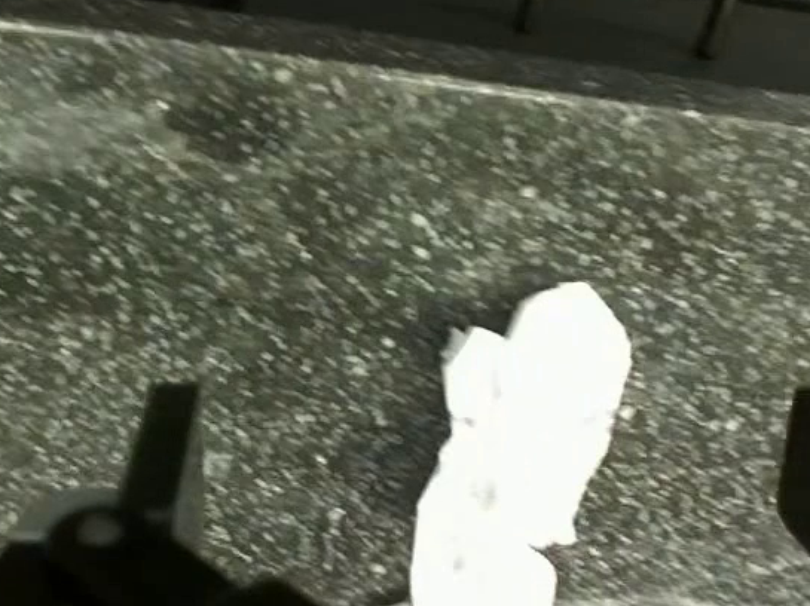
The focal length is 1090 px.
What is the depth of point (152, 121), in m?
0.312
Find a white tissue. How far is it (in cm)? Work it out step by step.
Location: (534, 379)
Edges: (438, 461), (580, 501)
Span in pixels = √((580 − 438)² + (501 − 461)²) = 148 px
Physical span ≈ 4.6 cm
Distance from the camera = focal length × physical span / span in pixels = 1090 × 4.6 / 148 = 33.9 cm
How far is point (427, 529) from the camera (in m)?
0.353
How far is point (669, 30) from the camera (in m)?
0.447
